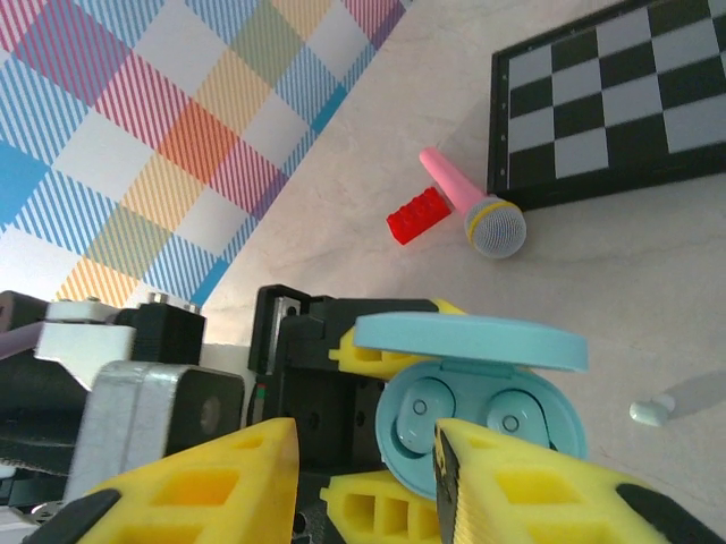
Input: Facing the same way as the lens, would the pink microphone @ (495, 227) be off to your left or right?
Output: Right.
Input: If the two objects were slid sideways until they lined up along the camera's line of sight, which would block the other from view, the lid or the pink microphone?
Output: The lid.
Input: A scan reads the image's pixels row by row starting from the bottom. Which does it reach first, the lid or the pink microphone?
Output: The lid.
